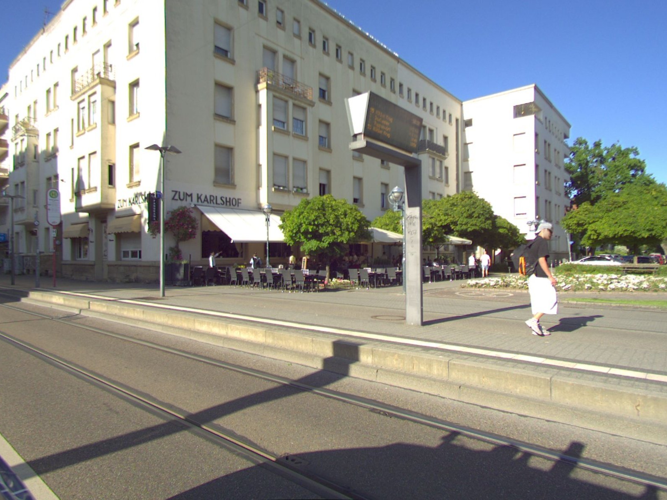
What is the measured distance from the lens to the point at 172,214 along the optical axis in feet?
63.4

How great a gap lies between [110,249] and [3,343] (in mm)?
17800

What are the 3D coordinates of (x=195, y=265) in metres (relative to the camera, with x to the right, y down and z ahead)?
(-6.96, 0.75, 20.73)

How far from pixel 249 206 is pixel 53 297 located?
484 inches

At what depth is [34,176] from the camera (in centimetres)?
3151

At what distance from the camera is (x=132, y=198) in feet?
71.3

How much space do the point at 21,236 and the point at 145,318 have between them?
3463 centimetres

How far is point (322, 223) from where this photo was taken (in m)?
17.9

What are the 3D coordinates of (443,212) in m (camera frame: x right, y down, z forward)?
(8.19, -2.70, 31.35)

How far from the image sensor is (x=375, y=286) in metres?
21.0

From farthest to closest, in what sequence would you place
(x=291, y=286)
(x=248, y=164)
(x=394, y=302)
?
(x=248, y=164) > (x=291, y=286) > (x=394, y=302)

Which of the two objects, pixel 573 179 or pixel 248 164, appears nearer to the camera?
pixel 248 164

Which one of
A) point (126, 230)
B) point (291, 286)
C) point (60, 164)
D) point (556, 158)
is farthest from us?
point (556, 158)

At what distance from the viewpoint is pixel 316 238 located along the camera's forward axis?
766 inches

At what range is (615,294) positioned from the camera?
565 inches

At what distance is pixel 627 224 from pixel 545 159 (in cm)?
2218

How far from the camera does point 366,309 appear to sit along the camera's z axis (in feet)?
33.0

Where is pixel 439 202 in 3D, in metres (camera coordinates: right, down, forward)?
(8.70, -3.83, 34.63)

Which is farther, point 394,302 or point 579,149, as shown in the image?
point 579,149

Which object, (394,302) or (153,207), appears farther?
(153,207)

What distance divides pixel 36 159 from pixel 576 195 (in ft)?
235

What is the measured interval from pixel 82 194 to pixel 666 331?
1045 inches

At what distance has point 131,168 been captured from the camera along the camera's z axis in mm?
22192
